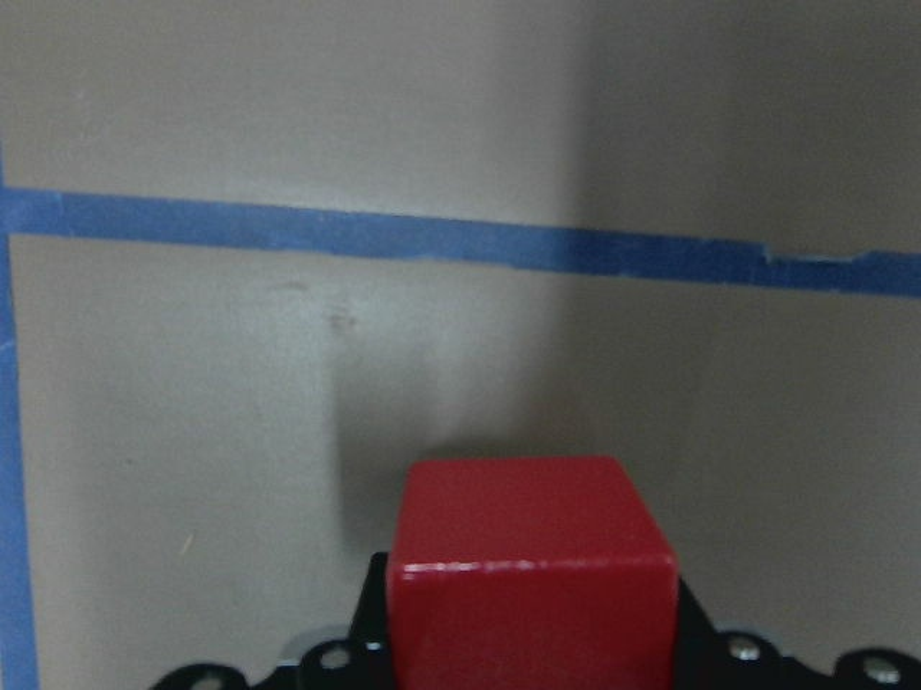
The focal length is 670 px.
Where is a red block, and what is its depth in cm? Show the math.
Position in the image: (533, 568)
Endpoints: (387, 573), (677, 573)
Size in the image = 677 - 387 = 290 px
True size ≈ 5.0 cm
Distance from the camera = focal length * true size / size in the image = 670 * 5.0 / 290 = 11.6 cm
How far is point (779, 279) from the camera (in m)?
0.153
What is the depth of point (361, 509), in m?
0.166
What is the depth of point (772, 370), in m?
0.158
